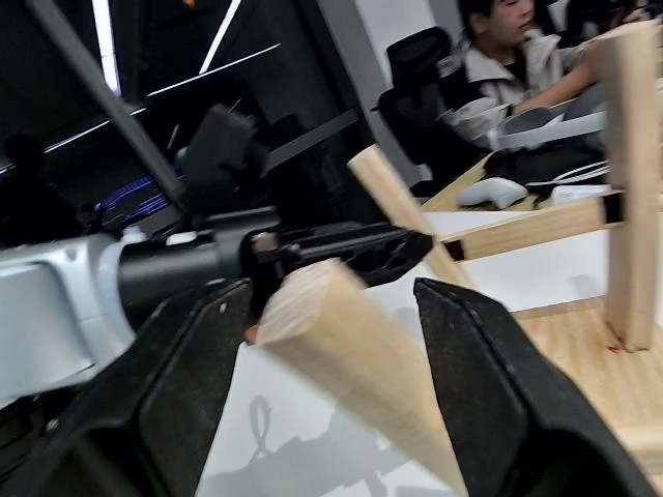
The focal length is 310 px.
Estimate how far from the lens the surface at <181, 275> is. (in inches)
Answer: 5.2 inches.
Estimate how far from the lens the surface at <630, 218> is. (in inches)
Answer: 7.6 inches.
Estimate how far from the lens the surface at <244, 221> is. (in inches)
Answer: 5.7 inches.
